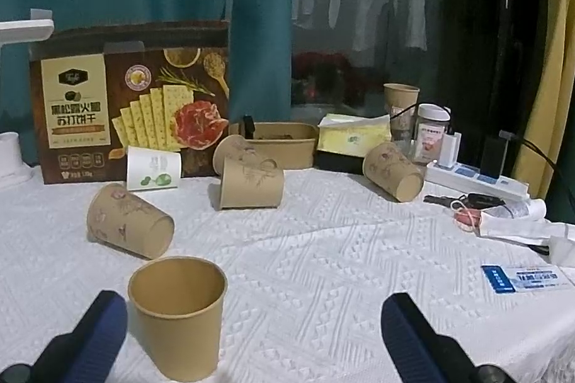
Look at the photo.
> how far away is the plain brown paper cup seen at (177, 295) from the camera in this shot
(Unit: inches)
11.5
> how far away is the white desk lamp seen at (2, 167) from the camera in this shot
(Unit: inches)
23.6
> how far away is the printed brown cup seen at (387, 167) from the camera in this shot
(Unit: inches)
22.0
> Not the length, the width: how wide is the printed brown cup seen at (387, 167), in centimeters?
6.0
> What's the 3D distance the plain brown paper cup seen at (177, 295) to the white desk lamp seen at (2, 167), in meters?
0.514
